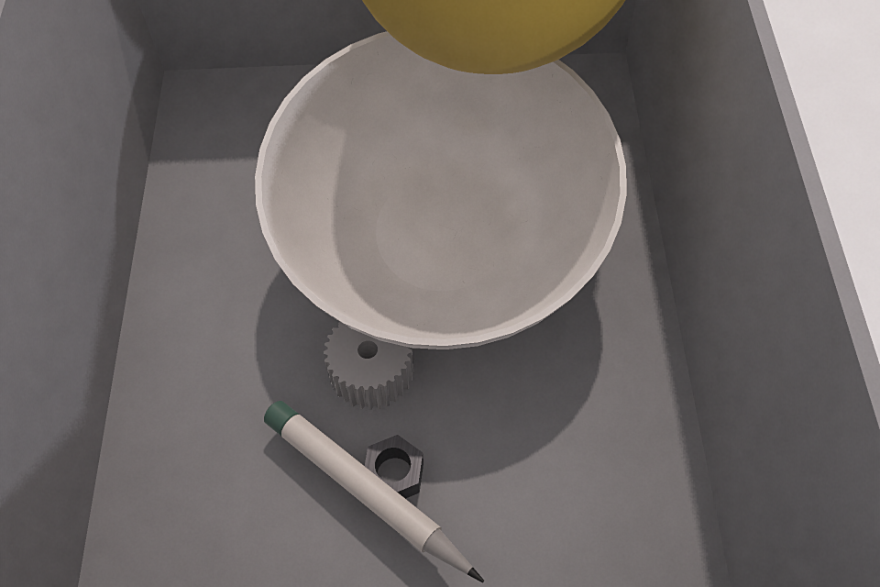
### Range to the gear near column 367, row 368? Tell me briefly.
0.429 meters, roughly.

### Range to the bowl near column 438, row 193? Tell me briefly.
Its depth is about 0.481 meters.

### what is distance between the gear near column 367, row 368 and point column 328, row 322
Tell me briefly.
My estimate is 0.050 meters.

